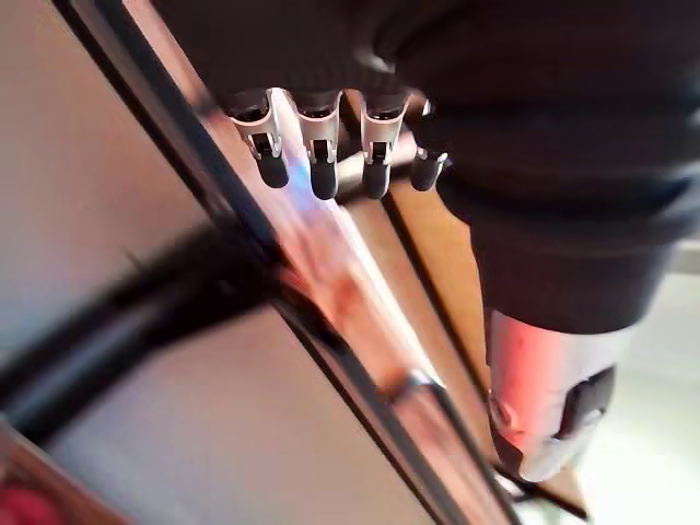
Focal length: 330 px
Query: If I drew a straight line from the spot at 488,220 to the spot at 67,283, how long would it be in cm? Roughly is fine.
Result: Approx. 29 cm.
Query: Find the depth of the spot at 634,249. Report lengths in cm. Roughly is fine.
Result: Approx. 6 cm.
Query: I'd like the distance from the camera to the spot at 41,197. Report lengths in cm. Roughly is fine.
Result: Approx. 22 cm.
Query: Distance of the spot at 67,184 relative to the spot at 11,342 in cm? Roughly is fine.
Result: Approx. 12 cm.
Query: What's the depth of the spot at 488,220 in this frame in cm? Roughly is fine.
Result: Approx. 7 cm.
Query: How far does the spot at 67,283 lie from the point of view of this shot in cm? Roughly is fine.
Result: Approx. 23 cm.
